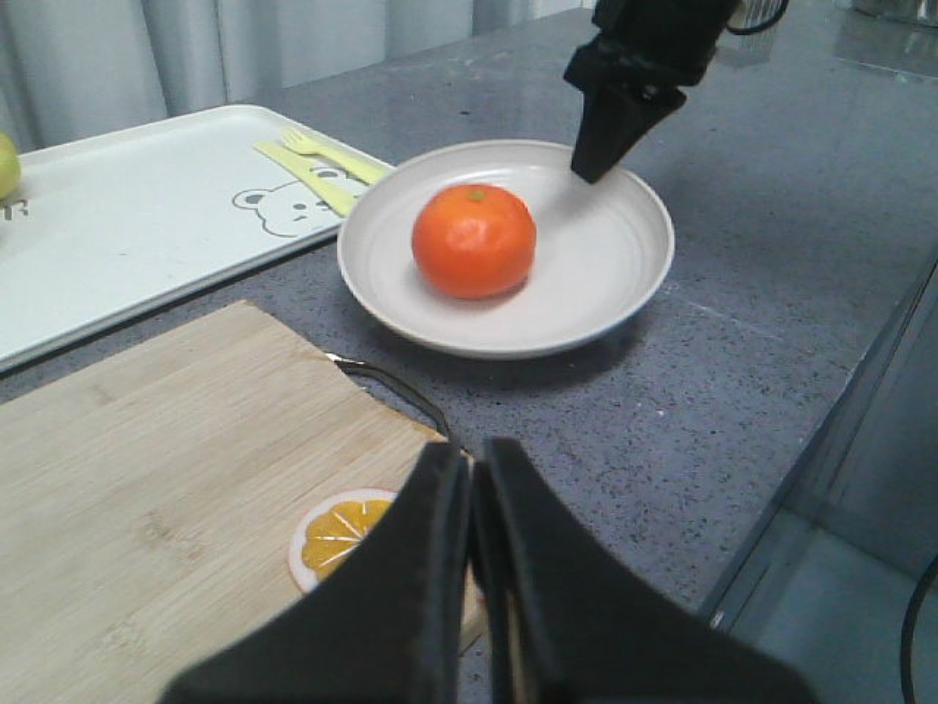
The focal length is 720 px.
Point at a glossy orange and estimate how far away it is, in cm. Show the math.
Pixel: (474, 241)
Edges: (412, 241), (535, 241)
Apparent size = 535 - 412 = 123 px
Actual size ≈ 7.0 cm
Distance from the camera = focal length × actual size / apparent size = 720 × 7.0 / 123 = 41.0 cm
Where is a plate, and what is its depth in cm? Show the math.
Pixel: (604, 253)
Edges: (337, 249), (673, 249)
Apparent size = 673 - 337 = 336 px
Actual size ≈ 19.2 cm
Distance from the camera = focal length × actual size / apparent size = 720 × 19.2 / 336 = 41.1 cm
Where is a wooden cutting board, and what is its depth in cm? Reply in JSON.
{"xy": [164, 470], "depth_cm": 32.1}
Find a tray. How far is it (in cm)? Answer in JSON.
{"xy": [125, 220], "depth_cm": 52.9}
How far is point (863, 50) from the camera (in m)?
1.01
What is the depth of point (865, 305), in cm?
47.7
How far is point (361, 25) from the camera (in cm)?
86.9
